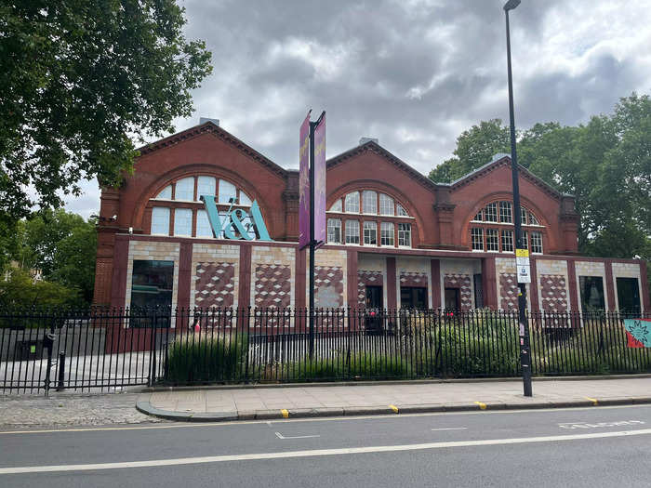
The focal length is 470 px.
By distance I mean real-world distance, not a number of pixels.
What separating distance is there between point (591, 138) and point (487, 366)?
33760mm

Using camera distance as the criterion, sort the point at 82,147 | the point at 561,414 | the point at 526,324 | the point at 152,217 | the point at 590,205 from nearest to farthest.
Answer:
1. the point at 561,414
2. the point at 526,324
3. the point at 82,147
4. the point at 152,217
5. the point at 590,205

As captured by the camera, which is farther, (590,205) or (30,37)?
(590,205)

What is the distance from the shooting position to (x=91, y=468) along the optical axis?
594 cm

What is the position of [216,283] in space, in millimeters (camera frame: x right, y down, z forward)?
(-6134, 2245, 26531)

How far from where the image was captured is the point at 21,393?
1184cm

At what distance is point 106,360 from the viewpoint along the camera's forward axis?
20.2 meters

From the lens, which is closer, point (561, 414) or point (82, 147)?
point (561, 414)

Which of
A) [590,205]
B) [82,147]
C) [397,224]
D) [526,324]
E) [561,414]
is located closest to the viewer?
[561,414]

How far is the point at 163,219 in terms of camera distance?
29.1 m

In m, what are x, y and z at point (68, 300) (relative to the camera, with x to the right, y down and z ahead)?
(-24.38, 5.38, 44.81)

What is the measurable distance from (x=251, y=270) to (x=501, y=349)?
15822 mm

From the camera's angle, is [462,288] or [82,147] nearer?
[82,147]

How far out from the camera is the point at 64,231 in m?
57.0

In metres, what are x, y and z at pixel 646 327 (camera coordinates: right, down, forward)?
(11.00, 2.87, 16.19)

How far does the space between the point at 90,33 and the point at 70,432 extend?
10625 mm

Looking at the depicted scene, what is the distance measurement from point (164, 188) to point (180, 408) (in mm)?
21978

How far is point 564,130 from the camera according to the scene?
4516cm

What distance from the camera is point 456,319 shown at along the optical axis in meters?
15.3

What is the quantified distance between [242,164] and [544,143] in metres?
31.8

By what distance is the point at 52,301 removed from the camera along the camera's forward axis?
36000 millimetres

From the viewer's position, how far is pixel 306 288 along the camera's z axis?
28.2 meters

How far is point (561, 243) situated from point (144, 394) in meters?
35.5
